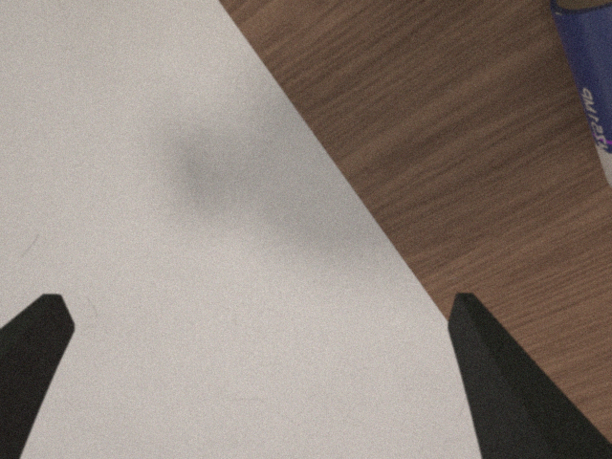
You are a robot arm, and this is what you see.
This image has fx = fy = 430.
Please report the distance between the lens and the spot at pixel (566, 132). (in cm)
Answer: About 13.9 cm
Roughly how far is the spot at pixel (448, 129) from the spot at pixel (205, 54) in the actual scene? (in cm)
Answer: About 7.8 cm
Could you estimate how far the spot at pixel (438, 325) is from the camera? (in cm)
Answer: About 19.0 cm
